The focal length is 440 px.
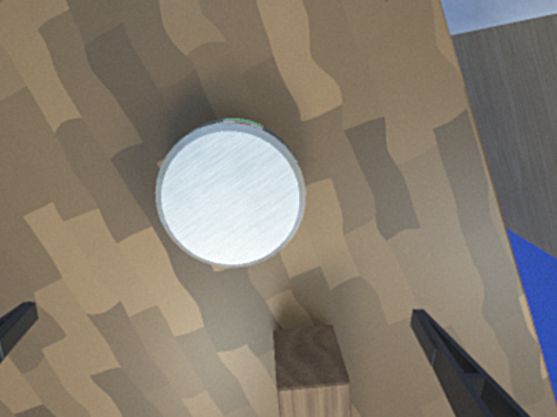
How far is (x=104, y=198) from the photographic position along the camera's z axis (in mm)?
278

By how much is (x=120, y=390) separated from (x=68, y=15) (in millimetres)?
252

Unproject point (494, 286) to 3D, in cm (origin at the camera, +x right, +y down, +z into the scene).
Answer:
(15.1, 5.5, 31.0)

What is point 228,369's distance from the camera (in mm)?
319

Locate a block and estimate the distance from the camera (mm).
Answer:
(313,408), 255 mm

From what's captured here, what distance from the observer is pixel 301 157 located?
0.28m

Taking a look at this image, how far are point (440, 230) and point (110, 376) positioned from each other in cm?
25.5

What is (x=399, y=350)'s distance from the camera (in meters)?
0.32

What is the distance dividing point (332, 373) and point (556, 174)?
0.84m

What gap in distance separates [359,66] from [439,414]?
0.876 feet

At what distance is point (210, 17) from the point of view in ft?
0.82

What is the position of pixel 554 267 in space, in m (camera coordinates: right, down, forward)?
(0.830, 0.179, 1.337)

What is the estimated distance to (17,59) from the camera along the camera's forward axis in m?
0.25

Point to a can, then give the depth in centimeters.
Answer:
[230,193], 24.5 centimeters

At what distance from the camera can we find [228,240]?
0.829 ft

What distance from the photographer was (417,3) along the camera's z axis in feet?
0.84
